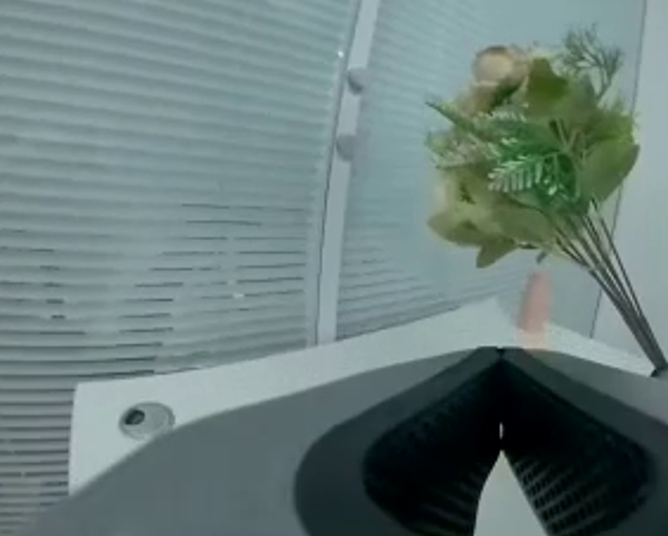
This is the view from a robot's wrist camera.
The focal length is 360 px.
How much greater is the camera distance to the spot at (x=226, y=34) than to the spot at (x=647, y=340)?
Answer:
About 12.9in
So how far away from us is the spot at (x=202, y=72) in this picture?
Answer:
About 18.5in
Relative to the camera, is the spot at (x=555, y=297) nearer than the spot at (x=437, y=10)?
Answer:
No
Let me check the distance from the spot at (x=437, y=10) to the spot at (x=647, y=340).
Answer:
About 25.5in
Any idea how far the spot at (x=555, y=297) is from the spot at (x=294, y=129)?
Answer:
About 35.9in
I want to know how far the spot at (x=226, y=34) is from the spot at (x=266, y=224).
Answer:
About 10.9in
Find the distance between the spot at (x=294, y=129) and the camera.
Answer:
About 21.3in
